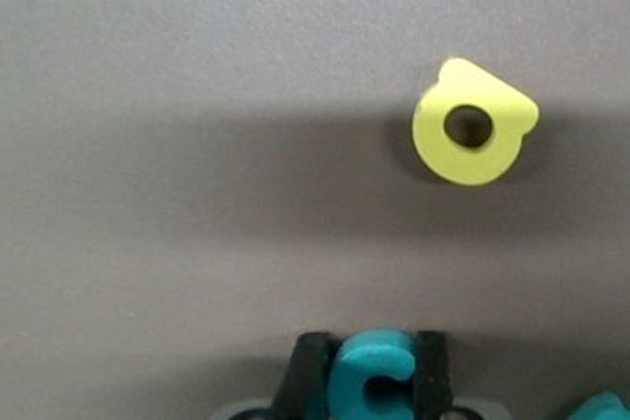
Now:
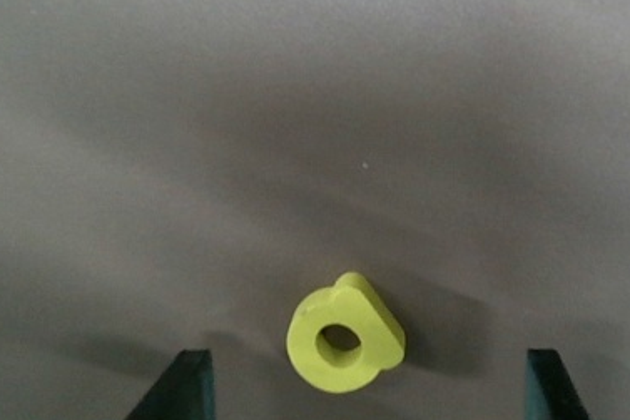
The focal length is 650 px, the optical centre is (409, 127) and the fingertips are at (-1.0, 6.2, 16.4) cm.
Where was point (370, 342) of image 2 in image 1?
[498, 109]
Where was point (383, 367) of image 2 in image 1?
[524, 132]
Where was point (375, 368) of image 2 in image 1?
[517, 137]
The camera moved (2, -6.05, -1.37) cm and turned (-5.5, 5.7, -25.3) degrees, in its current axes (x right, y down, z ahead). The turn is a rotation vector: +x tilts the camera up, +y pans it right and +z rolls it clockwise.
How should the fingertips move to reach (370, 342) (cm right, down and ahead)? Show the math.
Match in image 1: (498, 109)
Lens distortion: small
Corrected for the turn = (498, 109) rotated by (5.5, -5.7, 25.3) degrees = (448, 74)
Parallax in y = 74 - 342 = -268 px
Pixels from centre = 74 - 127 = -53 px
Depth = (focal length · move down - pixels from centre · move ahead) / parallax = (650 · (-6.05) - (-53) · (-1.37)) / (-268) = (-3932.5 - 72.61) / (-268) = -4005.11 / (-268) = 14.9 cm
Right of the camera = (x - centre x) · depth / focal length = (370 - 409) · 14.9 / 650 = -0.9 cm
Down from the camera = (y - centre y) · depth / focal length = (342 - 127) · 14.9 / 650 = 4.9 cm
From the fingertips = (right, down, depth) - fingertips = (-0.9, 4.9, 14.9) - (-1.0, 6.2, 16.4) = (0.1, -1.3, -1.5) cm
Between the fingers? maybe
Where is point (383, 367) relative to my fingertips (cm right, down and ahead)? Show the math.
Match in image 1: (524, 132)
Lens distortion: small
Corrected for the turn = (524, 132) rotated by (5.5, -5.7, 25.3) degrees = (461, 106)
Parallax in y = 106 - 367 = -261 px
Pixels from centre = 106 - 127 = -21 px
Depth = (focal length · move down - pixels from centre · move ahead) / parallax = (650 · (-6.05) - (-21) · (-1.37)) / (-261) = (-3932.5 - 28.77) / (-261) = -3961.27 / (-261) = 15.2 cm
Right of the camera = (x - centre x) · depth / focal length = (383 - 409) · 15.2 / 650 = -0.6 cm
Down from the camera = (y - centre y) · depth / focal length = (367 - 127) · 15.2 / 650 = 5.6 cm
From the fingertips = (right, down, depth) - fingertips = (-0.6, 5.6, 15.2) - (-1.0, 6.2, 16.4) = (0.4, -0.6, -1.2) cm
Between the fingers? yes
